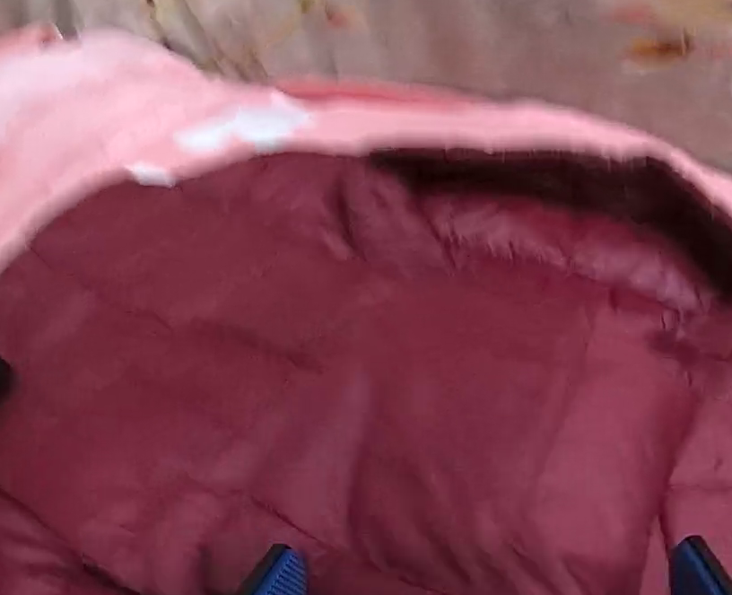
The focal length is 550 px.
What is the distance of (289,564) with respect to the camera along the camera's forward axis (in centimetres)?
10.1

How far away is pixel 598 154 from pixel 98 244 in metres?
0.269

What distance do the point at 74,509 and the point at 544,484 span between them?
14.8 cm

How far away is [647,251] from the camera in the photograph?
0.858 feet

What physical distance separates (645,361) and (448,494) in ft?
0.330

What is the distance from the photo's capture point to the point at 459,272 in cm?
25.3

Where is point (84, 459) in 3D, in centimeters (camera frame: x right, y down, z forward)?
(-9.7, 4.8, 16.3)

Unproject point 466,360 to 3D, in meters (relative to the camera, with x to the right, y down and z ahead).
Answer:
(0.038, 0.024, 0.207)

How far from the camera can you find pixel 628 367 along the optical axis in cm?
19.4

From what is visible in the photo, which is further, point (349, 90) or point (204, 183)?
point (349, 90)

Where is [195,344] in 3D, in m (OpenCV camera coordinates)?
(-0.068, 0.016, 0.212)

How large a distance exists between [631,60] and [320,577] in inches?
16.02

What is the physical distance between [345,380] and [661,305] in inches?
6.20

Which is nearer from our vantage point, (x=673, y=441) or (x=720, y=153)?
(x=673, y=441)

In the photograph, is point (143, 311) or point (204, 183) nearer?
point (143, 311)

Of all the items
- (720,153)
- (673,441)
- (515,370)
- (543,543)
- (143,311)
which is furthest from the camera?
(720,153)

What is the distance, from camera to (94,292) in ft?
0.799

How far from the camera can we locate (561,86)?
1.344ft

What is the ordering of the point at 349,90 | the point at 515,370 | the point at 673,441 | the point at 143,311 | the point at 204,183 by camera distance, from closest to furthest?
the point at 673,441 < the point at 515,370 < the point at 143,311 < the point at 204,183 < the point at 349,90

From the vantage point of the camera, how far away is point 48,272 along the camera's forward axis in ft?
0.845

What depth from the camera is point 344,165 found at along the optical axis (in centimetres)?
29.8

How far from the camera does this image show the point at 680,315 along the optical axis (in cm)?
22.8

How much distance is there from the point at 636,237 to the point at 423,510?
0.198 meters
